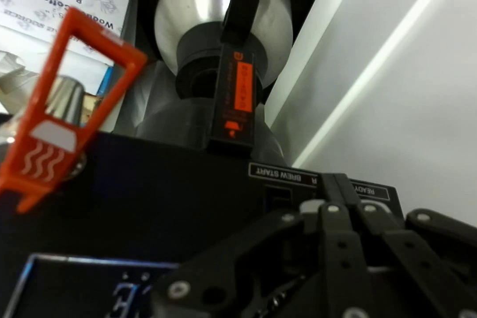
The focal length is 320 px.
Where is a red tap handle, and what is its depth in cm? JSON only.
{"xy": [49, 152], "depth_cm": 9.7}
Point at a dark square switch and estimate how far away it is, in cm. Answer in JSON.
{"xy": [278, 197], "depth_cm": 16.9}
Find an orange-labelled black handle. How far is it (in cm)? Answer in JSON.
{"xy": [233, 97], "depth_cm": 19.0}
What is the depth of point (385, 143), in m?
0.335
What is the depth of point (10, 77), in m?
0.466
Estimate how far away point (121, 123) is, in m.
0.464
